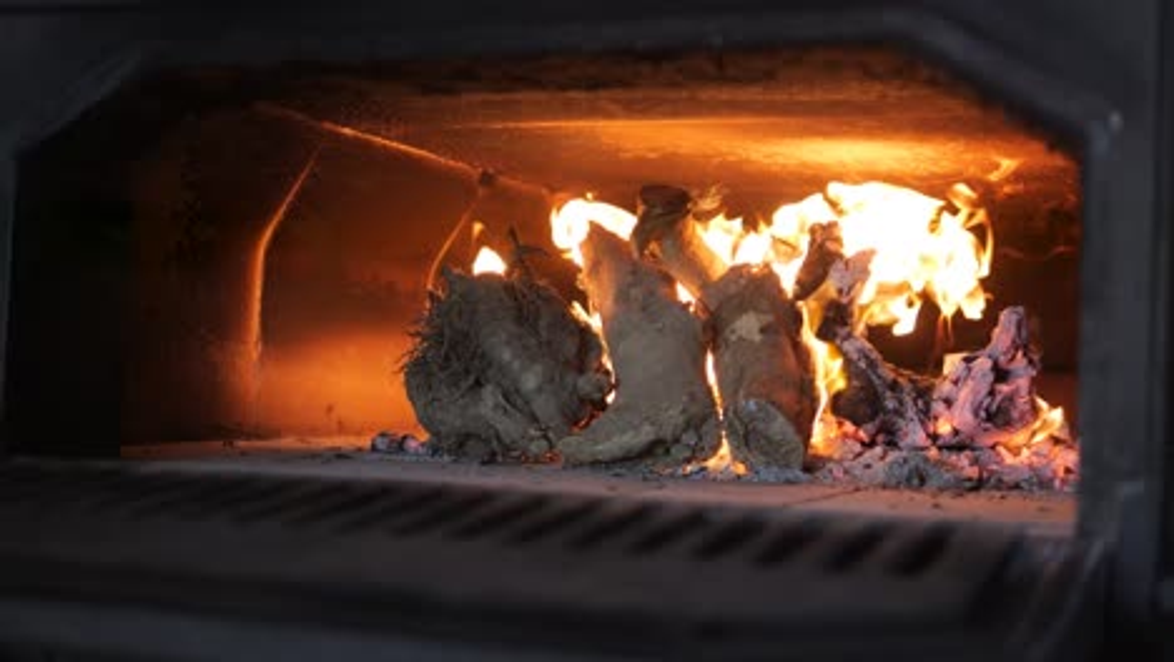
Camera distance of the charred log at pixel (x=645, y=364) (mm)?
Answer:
~1641 mm
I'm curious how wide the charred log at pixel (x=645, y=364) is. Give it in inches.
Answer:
~5 in
